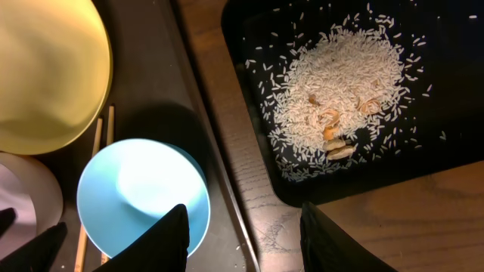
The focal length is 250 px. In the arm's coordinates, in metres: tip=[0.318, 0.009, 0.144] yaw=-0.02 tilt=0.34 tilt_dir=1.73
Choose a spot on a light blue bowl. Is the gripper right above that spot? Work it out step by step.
Light blue bowl: at (141, 177)
Going straight down, the gripper lands at: (250, 154)
Error right in the image ≈ -0.113 m
Error up in the image ≈ -0.026 m
Image right, in the arm's axes = (cos(yaw), sin(yaw)) = (cos(-0.02), sin(-0.02)) = (1.000, -0.020)
Image up, in the arm's axes = (-sin(yaw), cos(yaw)) = (0.020, 1.000)
Move = error right · image right + error up · image up = -0.113 · (1.000, -0.020) + (-0.026) · (0.020, 1.000) = (-0.114, -0.024) m
New position = tip + move = (0.318, 0.009) + (-0.114, -0.024) = (0.204, -0.015) m
Length of the move = √((-0.114)² + (-0.024)²) = 0.116 m
Lined up (within 0.02 m)? 0.116 ≥ 0.02, so no
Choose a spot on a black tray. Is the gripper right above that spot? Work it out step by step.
Black tray: at (449, 112)
Going straight down, the gripper lands at: (250, 154)
Error right in the image ≈ 0.188 m
Error up in the image ≈ 0.044 m
Image right, in the arm's axes = (cos(yaw), sin(yaw)) = (cos(-0.02), sin(-0.02)) = (1.000, -0.020)
Image up, in the arm's axes = (-sin(yaw), cos(yaw)) = (0.020, 1.000)
Move = error right · image right + error up · image up = 0.188 · (1.000, -0.020) + 0.044 · (0.020, 1.000) = (0.189, 0.040) m
New position = tip + move = (0.318, 0.009) + (0.189, 0.040) = (0.507, 0.049) m
Length of the move = √(0.189² + 0.040²) = 0.193 m
Lined up (within 0.02 m)? 0.193 ≥ 0.02, so no
